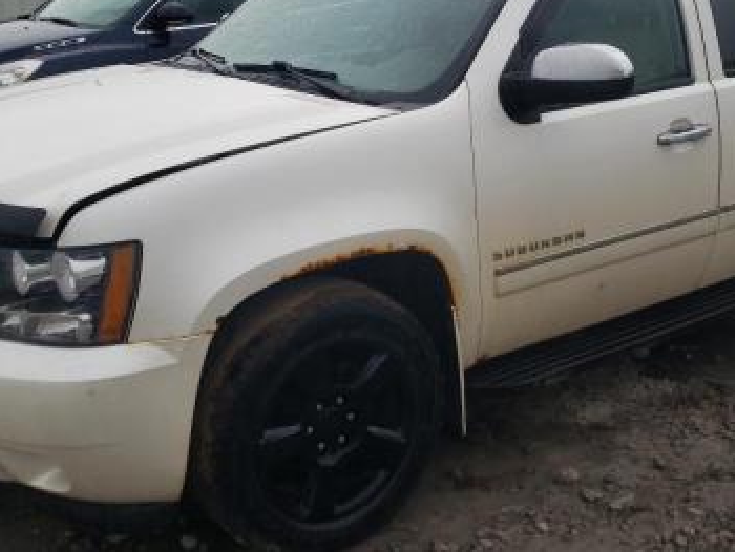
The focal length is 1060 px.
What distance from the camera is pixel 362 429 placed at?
3123mm

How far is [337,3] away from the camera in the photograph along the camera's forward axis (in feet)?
12.6

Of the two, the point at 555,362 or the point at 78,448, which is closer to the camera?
the point at 78,448

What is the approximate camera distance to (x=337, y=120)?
3016 mm

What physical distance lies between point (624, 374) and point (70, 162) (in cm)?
253

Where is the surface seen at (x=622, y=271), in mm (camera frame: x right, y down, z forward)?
(878, -15, 3642)

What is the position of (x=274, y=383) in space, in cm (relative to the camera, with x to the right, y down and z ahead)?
(-25, 28, 284)

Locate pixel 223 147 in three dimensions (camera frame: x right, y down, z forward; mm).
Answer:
(-382, -342, 2832)

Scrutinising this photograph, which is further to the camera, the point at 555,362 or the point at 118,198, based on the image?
the point at 555,362

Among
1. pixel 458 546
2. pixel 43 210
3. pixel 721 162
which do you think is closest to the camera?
pixel 43 210

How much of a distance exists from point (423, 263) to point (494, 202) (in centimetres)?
29

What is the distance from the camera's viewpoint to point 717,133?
375 centimetres

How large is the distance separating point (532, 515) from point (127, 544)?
4.09ft

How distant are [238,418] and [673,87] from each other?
1.95 m

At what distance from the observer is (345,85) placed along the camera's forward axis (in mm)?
3332

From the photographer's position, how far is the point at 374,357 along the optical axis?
3.07 m

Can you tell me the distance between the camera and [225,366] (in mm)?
2777

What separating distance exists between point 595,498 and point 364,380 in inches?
37.2

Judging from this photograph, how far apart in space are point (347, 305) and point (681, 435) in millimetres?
1592

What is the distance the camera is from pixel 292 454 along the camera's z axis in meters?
2.99

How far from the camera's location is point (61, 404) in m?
2.59

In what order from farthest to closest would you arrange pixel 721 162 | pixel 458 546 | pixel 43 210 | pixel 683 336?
pixel 683 336, pixel 721 162, pixel 458 546, pixel 43 210

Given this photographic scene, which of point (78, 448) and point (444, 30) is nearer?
point (78, 448)
